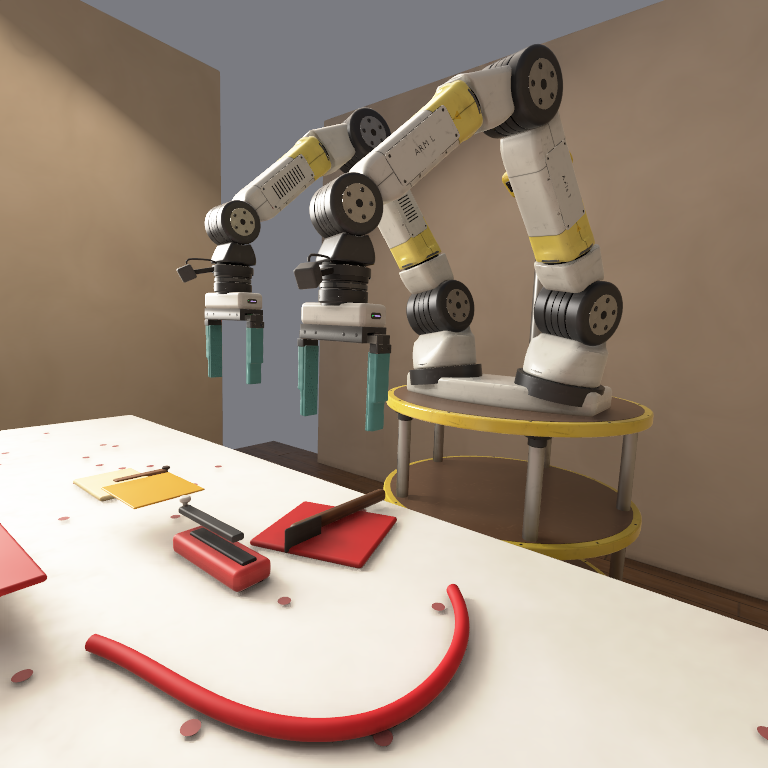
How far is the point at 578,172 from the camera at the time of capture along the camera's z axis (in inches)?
85.26

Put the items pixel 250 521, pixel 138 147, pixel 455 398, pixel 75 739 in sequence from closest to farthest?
pixel 75 739, pixel 250 521, pixel 455 398, pixel 138 147

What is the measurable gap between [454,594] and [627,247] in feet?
6.625

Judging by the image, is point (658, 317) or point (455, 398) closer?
point (455, 398)

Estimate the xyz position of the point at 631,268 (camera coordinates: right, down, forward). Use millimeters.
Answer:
(1116, -521, 2058)

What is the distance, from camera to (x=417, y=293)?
106.4 centimetres

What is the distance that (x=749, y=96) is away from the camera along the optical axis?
1763mm

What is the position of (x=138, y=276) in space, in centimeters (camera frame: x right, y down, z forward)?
(-126.9, -55.6, 235.8)

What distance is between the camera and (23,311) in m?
2.002

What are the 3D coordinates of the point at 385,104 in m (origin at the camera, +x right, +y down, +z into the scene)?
(0.009, -1.732, 2.828)

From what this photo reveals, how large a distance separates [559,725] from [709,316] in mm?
2008

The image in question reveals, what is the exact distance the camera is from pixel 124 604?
0.529m

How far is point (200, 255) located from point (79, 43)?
1.024 meters

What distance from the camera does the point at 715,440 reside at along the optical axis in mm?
1912

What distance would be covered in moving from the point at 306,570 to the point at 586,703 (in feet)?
1.163

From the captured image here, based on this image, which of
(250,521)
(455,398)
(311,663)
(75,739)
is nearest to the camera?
(75,739)

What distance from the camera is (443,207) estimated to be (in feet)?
8.628

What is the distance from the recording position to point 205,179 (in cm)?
258.2

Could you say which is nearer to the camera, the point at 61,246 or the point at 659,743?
the point at 659,743

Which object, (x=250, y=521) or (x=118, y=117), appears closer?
(x=250, y=521)

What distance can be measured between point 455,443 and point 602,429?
1.924m

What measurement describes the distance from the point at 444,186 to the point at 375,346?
236.8 centimetres

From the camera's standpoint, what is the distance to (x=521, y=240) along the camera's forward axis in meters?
2.361
